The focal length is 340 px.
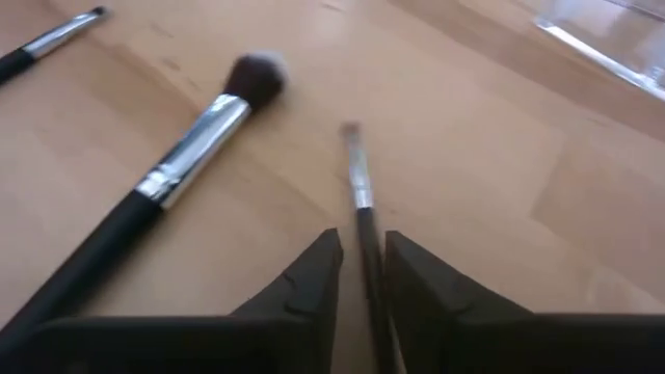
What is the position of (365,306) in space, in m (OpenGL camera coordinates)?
(0.010, -0.032, -0.092)

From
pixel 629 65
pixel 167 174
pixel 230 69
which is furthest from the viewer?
pixel 629 65

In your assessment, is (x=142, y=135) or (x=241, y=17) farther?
(x=241, y=17)

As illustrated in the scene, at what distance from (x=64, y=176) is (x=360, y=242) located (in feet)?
0.303

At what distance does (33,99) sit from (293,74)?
0.089 meters

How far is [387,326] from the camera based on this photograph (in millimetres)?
90

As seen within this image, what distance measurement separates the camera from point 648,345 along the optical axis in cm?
3.6

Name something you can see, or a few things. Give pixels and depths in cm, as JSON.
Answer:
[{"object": "thin brush", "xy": [358, 177], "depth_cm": 10.7}, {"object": "silver ferrule", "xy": [192, 145], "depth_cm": 10.1}]

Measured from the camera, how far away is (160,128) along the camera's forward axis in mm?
111

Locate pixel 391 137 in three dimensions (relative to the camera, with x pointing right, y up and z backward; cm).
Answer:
(2.1, 1.7, -11.5)

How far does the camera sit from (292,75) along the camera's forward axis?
0.123 m

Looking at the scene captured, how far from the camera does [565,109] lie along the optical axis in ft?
0.433

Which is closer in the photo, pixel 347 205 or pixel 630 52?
pixel 347 205

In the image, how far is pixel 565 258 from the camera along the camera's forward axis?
10.6 centimetres

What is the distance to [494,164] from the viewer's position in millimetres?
118

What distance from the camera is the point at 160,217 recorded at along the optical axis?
0.098m

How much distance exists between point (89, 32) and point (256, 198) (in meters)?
0.097

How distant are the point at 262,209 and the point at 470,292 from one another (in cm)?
6.1
